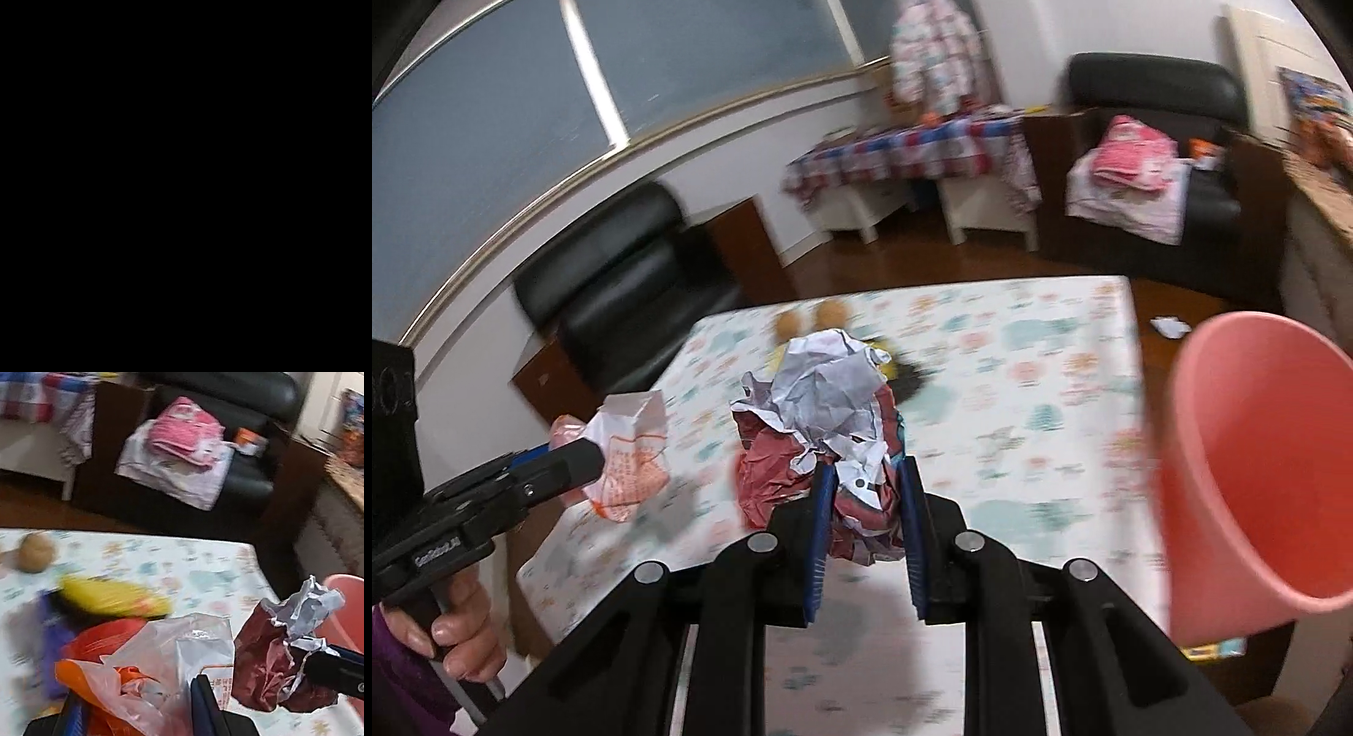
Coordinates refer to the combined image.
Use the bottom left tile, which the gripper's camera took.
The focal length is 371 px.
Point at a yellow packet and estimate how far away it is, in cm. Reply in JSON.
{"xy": [110, 599], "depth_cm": 25.9}
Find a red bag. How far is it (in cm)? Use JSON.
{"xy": [104, 639], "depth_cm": 22.5}
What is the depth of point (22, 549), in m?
0.34
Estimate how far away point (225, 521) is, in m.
1.40
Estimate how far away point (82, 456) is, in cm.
132.5
